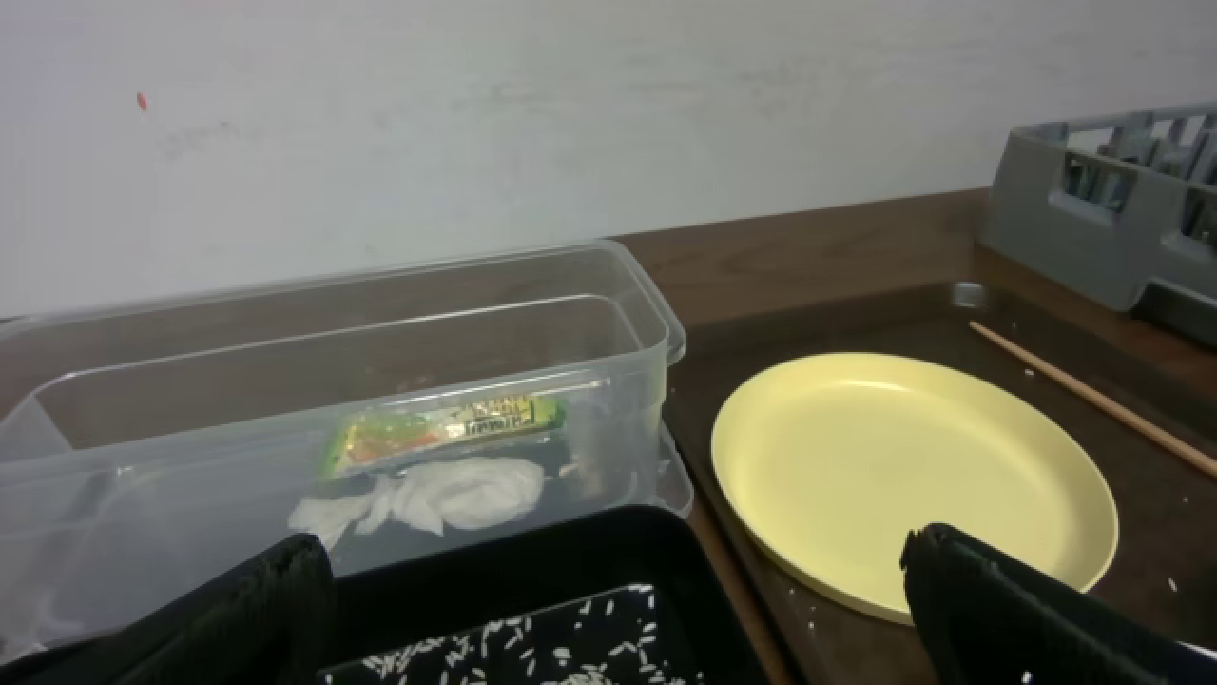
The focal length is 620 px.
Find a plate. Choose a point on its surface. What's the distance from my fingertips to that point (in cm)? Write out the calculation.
Where the fingertips would meet: pixel (607, 562), depth ≈ 9.5 cm
Plate: pixel (871, 446), depth ≈ 34.3 cm
Ahead = object depth − fingertip depth = 34.3 − 9.5 = 24.8 cm
Right of the fingertips ≈ 14.5 cm
Down from the fingertips ≈ 2.3 cm
Total distance = √(ahead² + right² + down²) = √(24.8² + 14.5² + 2.3²) = 28.8 cm
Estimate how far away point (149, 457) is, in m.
0.22
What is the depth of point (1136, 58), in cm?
66.5
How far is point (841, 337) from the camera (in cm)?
43.9
